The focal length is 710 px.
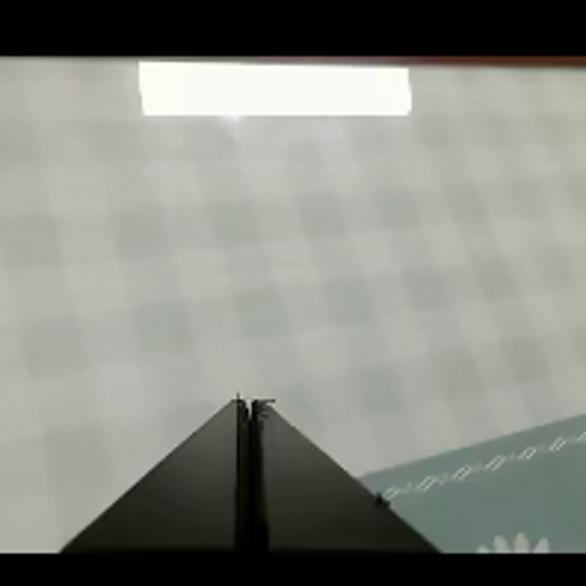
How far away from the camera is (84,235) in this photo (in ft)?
1.59

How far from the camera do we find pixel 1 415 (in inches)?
16.72

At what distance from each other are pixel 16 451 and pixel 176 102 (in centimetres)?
28.9

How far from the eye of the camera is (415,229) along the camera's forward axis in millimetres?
607

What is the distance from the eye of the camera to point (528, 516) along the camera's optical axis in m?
0.56

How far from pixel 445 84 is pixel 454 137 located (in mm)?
59

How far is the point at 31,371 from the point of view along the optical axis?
441 mm

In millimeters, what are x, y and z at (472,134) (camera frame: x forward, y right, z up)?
(671, 165, 146)

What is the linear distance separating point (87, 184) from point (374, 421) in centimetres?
27.0

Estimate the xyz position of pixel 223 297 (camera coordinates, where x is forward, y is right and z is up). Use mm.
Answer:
(514, -50, -3)

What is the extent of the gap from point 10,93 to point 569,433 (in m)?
0.52

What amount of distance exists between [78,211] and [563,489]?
0.43m

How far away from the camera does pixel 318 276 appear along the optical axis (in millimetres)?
552

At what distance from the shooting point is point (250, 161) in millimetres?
561

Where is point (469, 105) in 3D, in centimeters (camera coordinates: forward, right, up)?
(68.5, 16.6, 17.7)

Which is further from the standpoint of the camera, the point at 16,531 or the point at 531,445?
the point at 531,445

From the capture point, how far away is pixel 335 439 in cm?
51.2

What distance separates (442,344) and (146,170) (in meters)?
0.27

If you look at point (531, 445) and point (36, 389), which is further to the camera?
point (531, 445)

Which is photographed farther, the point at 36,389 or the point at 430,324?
the point at 430,324

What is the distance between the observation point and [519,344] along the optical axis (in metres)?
0.61
